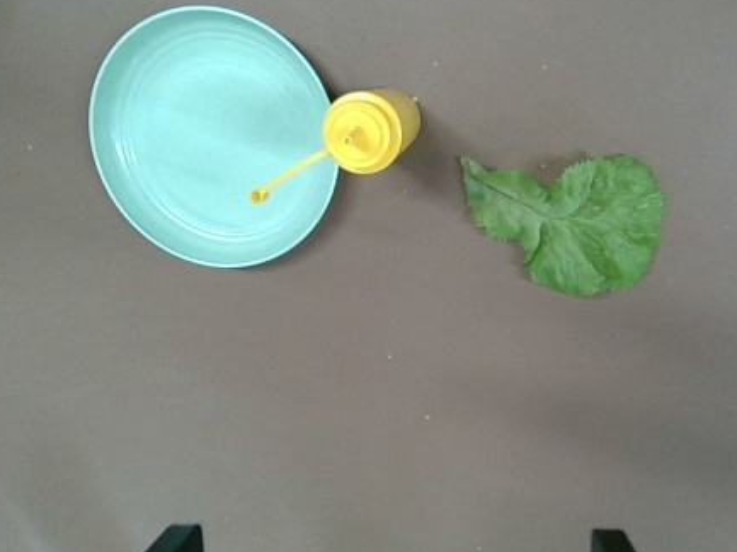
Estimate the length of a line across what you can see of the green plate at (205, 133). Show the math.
Physical span ~ 19.9 cm
Opposite edges: (195, 5), (226, 267)
Apparent span = sqrt((226 - 195)**2 + (267 - 5)**2) = 264 px
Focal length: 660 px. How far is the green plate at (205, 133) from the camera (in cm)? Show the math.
Distance = focal length * physical span / apparent span = 660 * 19.9 / 264 = 49.7 cm
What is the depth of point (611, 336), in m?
0.564
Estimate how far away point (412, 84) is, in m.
0.508
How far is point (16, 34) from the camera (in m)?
0.516
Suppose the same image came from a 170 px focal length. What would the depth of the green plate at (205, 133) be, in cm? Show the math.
Distance = focal length * physical span / apparent span = 170 * 19.9 / 264 = 12.8 cm
